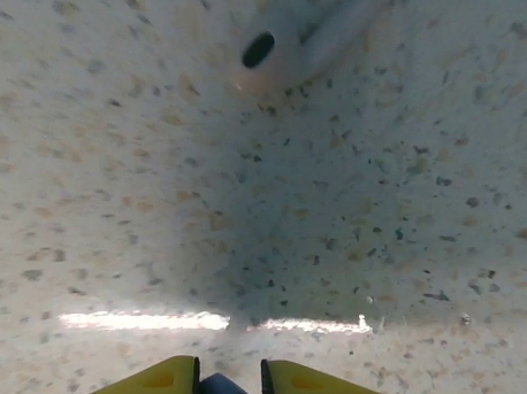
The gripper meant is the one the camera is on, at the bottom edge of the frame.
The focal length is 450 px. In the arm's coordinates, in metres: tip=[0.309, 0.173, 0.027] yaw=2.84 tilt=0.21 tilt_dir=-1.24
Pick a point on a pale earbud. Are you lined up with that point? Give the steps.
Pale earbud: at (275, 61)
Spot straight below the gripper: (233, 381)
Error right in the picture: about 0.008 m
Error up in the picture: about 0.063 m
Picture right, in the arm's axes = (cos(yaw), sin(yaw)) = (cos(2.84), sin(2.84)) = (-0.955, 0.297)
Picture up, in the arm's axes = (-sin(yaw), cos(yaw)) = (-0.297, -0.955)
Move = error right * picture right + error up * picture up = 0.008 * (-0.955, 0.297) + 0.063 * (-0.297, -0.955) = (-0.026, -0.058) m
Target = tip + move = (0.309, 0.173) + (-0.026, -0.058) = (0.283, 0.115) m
Length of the move = sqrt((-0.026)^2 + (-0.058)^2) = 0.064 m
Lined up (within 0.02 m)? 0.064 >= 0.02, so no
